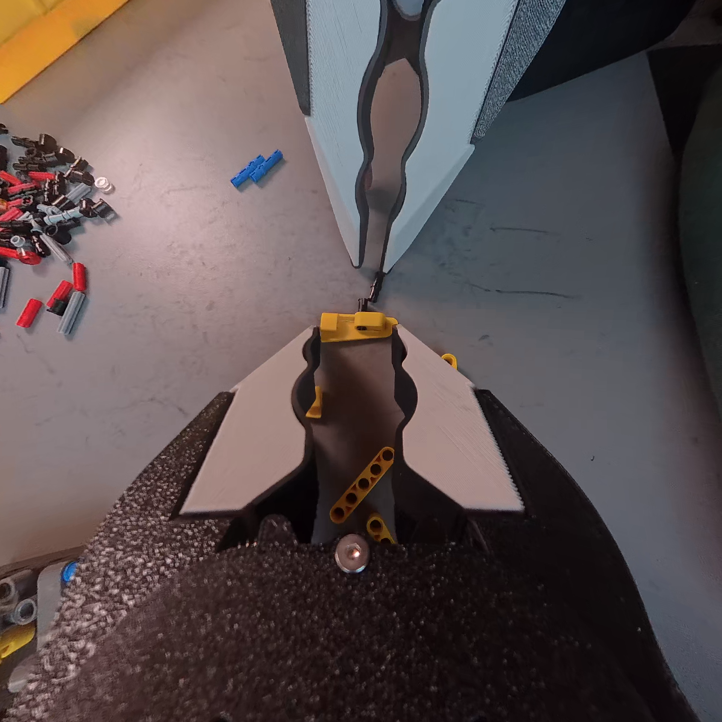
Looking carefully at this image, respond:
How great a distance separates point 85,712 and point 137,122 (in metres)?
0.27

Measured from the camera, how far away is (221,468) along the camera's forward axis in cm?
7.1

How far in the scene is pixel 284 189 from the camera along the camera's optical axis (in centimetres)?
17.8

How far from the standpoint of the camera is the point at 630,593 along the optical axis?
5.1 centimetres

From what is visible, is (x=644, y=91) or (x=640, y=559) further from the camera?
(x=644, y=91)

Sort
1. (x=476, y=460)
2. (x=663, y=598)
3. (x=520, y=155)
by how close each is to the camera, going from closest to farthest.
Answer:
(x=476, y=460), (x=663, y=598), (x=520, y=155)

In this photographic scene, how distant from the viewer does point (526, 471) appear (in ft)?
0.23

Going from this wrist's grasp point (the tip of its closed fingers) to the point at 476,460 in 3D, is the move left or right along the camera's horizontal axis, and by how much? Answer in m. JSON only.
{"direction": "right", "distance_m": 0.028}

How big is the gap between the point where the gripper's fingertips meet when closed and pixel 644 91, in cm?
23.1

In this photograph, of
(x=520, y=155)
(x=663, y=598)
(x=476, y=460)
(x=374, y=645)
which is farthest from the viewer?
(x=520, y=155)

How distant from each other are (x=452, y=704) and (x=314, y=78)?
0.531 ft

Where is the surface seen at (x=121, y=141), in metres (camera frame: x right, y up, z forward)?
(-0.150, 0.137, 0.189)

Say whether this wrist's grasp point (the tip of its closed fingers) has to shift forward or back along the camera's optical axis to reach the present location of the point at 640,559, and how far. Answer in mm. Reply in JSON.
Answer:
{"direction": "back", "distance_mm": 24}

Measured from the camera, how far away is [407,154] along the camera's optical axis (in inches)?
4.67

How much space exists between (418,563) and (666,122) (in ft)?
0.91

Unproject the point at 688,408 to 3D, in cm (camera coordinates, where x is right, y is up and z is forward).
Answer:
(15.4, -2.3, 14.2)

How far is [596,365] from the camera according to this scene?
0.488 feet

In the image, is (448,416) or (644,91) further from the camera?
(644,91)

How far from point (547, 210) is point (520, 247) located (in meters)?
0.03

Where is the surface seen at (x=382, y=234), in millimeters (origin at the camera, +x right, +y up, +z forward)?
(12, 71, 169)

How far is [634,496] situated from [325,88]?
0.21m

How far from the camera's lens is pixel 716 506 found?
0.435ft

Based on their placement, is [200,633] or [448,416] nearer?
[200,633]

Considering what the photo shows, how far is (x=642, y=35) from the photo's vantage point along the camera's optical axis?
183mm

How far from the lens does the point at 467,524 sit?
0.06 metres

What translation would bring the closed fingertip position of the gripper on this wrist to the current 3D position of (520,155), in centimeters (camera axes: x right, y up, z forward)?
(9.3, 10.6, 2.5)

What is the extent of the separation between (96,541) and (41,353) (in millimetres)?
154
